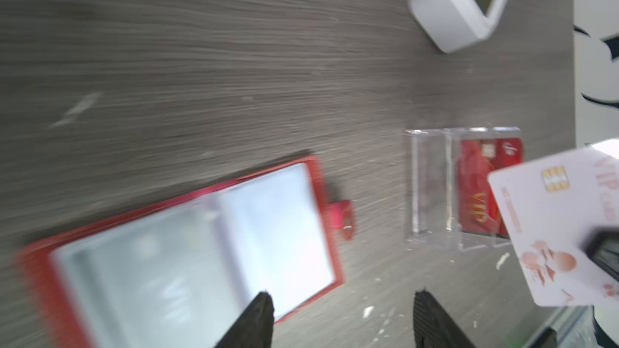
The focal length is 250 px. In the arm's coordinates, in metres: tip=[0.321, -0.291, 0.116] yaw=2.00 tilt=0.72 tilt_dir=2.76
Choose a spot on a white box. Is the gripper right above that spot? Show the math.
White box: at (454, 2)
Going straight down, the gripper lands at: (265, 250)
Gap right in the picture ≈ 0.146 m
Gap up in the picture ≈ 0.182 m
Picture right, in the arm's axes = (cos(yaw), sin(yaw)) = (cos(2.00), sin(2.00)) = (-0.416, 0.909)
Picture up, in the arm's axes = (-sin(yaw), cos(yaw)) = (-0.909, -0.416)
Move = gap right * picture right + gap up * picture up = 0.146 * (-0.416, 0.909) + 0.182 * (-0.909, -0.416) = (-0.226, 0.057) m
Target = tip + move = (0.321, -0.291) + (-0.226, 0.057) = (0.095, -0.234) m
Distance to move = sqrt((-0.226)^2 + 0.057^2) = 0.233 m
Lined up (within 0.02 m)? 0.233 >= 0.02, so no
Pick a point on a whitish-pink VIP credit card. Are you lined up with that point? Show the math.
Whitish-pink VIP credit card: at (571, 222)
Going straight down, the gripper lands at: (265, 250)
Gap right in the picture ≈ 0.111 m
Gap up in the picture ≈ 0.025 m
Picture right, in the arm's axes = (cos(yaw), sin(yaw)) = (cos(2.00), sin(2.00)) = (-0.416, 0.909)
Picture up, in the arm's axes = (-sin(yaw), cos(yaw)) = (-0.909, -0.416)
Move = gap right * picture right + gap up * picture up = 0.111 * (-0.416, 0.909) + 0.025 * (-0.909, -0.416) = (-0.069, 0.090) m
Target = tip + move = (0.321, -0.291) + (-0.069, 0.090) = (0.252, -0.201) m
Distance to move = sqrt((-0.069)^2 + 0.090^2) = 0.113 m
Lined up (within 0.02 m)? 0.113 >= 0.02, so no
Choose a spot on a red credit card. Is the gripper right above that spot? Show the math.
Red credit card: at (478, 188)
Going straight down, the gripper lands at: (265, 250)
Gap right in the picture ≈ 0.186 m
Gap up in the picture ≈ 0.034 m
Picture right, in the arm's axes = (cos(yaw), sin(yaw)) = (cos(2.00), sin(2.00)) = (-0.416, 0.909)
Picture up, in the arm's axes = (-sin(yaw), cos(yaw)) = (-0.909, -0.416)
Move = gap right * picture right + gap up * picture up = 0.186 * (-0.416, 0.909) + 0.034 * (-0.909, -0.416) = (-0.108, 0.155) m
Target = tip + move = (0.321, -0.291) + (-0.108, 0.155) = (0.213, -0.136) m
Distance to move = sqrt((-0.108)^2 + 0.155^2) = 0.189 m
Lined up (within 0.02 m)? 0.189 >= 0.02, so no
